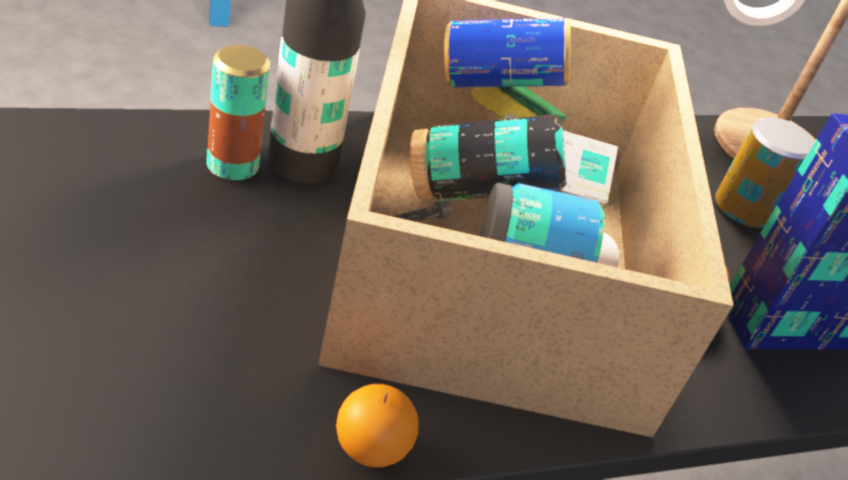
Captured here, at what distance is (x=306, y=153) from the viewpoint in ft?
3.147

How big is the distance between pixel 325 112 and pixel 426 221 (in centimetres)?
15.3

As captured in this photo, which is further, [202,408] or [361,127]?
[361,127]

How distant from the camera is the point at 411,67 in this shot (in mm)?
1053

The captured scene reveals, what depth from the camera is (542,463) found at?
0.782 m

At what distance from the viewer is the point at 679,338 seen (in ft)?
2.441

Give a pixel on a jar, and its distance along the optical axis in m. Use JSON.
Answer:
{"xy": [544, 221], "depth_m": 0.797}

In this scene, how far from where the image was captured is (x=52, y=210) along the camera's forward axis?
0.881 metres

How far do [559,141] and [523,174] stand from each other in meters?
0.045

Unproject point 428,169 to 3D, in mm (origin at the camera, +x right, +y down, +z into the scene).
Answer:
(4, -66, 885)

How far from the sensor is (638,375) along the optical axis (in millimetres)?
777

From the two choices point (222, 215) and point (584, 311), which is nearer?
point (584, 311)

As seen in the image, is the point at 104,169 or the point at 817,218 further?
the point at 104,169

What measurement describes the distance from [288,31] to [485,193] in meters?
0.240

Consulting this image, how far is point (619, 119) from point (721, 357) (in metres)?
0.301

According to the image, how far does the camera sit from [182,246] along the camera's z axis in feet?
2.892

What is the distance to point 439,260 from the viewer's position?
28.19 inches

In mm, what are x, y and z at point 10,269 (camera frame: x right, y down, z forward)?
(-360, 26, 819)
